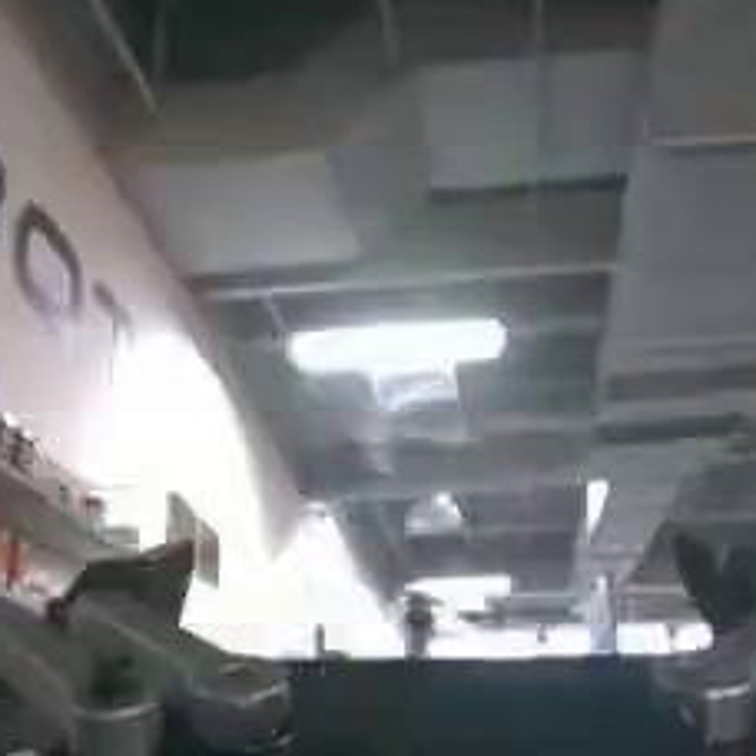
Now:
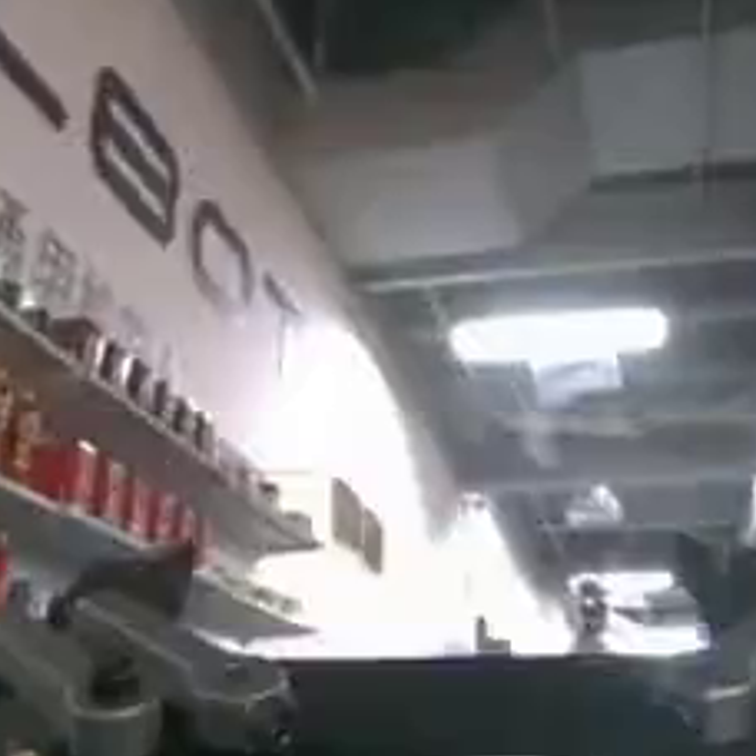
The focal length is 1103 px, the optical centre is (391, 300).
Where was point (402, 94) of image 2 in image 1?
[240, 103]
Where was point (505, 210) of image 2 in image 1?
[344, 222]
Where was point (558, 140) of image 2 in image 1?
[395, 154]
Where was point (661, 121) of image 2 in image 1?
[495, 137]
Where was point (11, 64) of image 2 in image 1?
out of view
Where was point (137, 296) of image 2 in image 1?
out of view
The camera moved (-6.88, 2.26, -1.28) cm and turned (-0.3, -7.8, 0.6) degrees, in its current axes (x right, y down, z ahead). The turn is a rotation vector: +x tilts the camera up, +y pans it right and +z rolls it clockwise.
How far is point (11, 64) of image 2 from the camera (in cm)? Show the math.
Match in image 1: out of view, so can't triangulate
Estimated depth: about 303.1 cm
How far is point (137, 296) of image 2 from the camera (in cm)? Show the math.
Match in image 1: out of view, so can't triangulate
Estimated depth: about 364.4 cm
